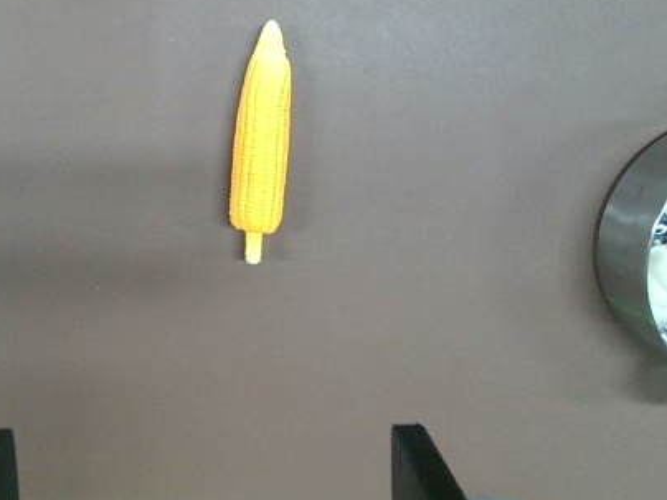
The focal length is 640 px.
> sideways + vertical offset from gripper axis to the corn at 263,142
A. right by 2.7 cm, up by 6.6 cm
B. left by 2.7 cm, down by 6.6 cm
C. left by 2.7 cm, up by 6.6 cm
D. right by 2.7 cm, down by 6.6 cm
A
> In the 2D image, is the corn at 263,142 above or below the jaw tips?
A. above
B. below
A
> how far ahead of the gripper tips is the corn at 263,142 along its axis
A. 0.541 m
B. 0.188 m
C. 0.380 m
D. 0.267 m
C
